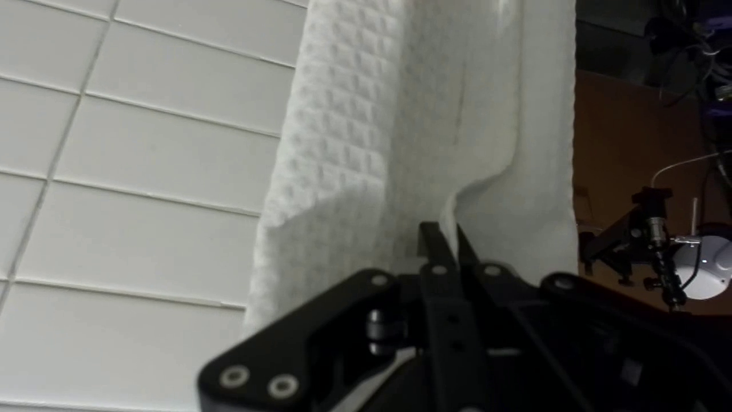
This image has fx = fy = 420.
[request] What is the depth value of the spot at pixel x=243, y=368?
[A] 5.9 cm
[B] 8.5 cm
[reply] B
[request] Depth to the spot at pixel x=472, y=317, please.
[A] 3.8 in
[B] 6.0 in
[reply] A
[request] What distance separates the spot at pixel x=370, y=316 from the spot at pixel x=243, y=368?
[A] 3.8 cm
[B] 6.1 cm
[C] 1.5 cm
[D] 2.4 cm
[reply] A
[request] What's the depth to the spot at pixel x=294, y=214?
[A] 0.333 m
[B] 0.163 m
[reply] B
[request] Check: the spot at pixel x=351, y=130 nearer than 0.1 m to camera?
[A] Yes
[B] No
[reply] B
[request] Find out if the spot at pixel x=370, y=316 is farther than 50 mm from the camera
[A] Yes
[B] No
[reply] A
